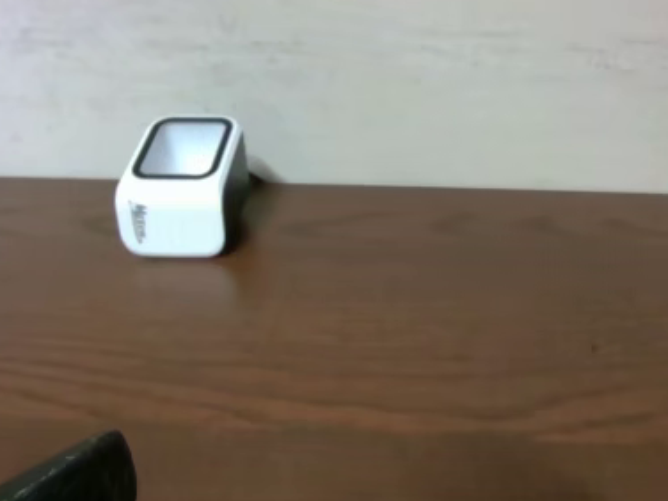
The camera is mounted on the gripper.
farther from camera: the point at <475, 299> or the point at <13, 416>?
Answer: The farther one is the point at <475, 299>.
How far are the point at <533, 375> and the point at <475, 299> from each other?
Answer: Just about 3.5 in.
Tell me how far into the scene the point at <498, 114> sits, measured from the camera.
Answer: 21.9 in or so.
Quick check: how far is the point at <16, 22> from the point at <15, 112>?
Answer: About 3.6 in, straight-line.
